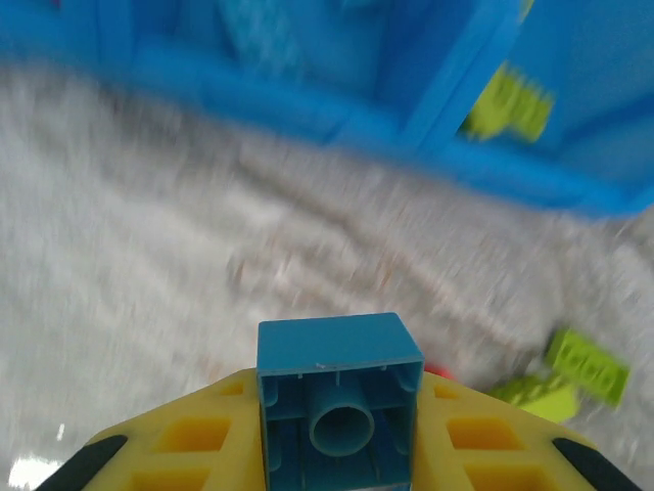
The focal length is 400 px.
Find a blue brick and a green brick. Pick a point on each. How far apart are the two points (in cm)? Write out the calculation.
Blue brick: pixel (339, 378), depth ≈ 7.8 cm
Green brick: pixel (573, 357), depth ≈ 28.2 cm
Difference in the image plane ≈ 17.9 cm
Depth difference = 28.2 − 7.8 = 20.4 cm
Distance = √(difference in the image plane² + depth difference²) = √(17.9² + 20.4²) = 27.1 cm
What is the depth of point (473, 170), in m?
0.223
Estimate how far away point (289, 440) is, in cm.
7.6
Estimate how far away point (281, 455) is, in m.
0.067
